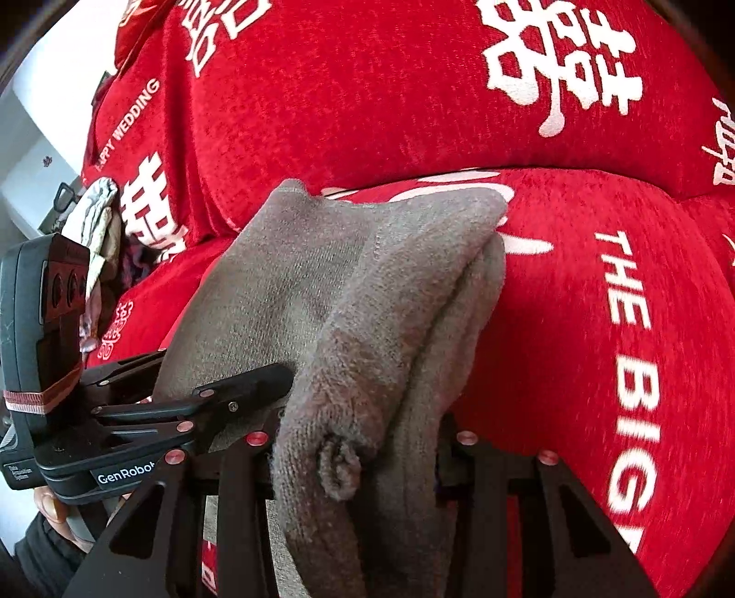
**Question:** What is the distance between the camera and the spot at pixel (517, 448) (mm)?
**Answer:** 115 mm.

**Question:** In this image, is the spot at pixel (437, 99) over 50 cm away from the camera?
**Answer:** No.

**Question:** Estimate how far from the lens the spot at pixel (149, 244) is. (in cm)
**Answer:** 62.7 cm.

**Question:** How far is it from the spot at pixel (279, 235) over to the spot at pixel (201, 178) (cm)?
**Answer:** 38.8 cm.

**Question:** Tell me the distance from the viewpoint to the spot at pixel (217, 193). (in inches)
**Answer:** 17.1 in.

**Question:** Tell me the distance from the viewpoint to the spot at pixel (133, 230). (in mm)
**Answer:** 613 mm.

